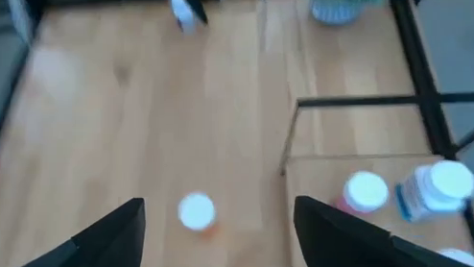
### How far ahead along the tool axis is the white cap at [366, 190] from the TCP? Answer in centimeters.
19.2 centimeters.

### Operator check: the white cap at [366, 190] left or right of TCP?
Right.

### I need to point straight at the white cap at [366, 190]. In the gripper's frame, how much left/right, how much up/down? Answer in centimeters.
Right: 16.6 centimeters; down: 8.4 centimeters.

